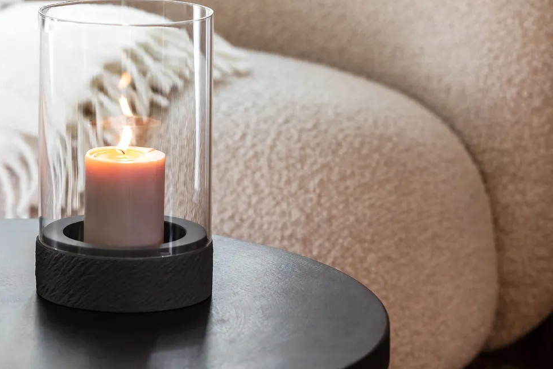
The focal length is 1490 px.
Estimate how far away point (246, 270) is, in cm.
125.1
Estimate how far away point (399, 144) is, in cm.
180.5
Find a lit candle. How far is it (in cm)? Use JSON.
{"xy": [124, 196], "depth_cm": 116.1}
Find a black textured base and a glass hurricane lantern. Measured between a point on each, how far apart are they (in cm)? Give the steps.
Black textured base: at (123, 281), depth ≈ 114.4 cm
Glass hurricane lantern: at (125, 155), depth ≈ 119.0 cm
Offset in the image plane ≈ 9.6 cm
Depth offset = 119.0 - 114.4 = 4.6 cm
Distance = √(offset in the image plane² + depth offset²) = √(9.6² + 4.6²) = 10.6 cm
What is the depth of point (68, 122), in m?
1.22
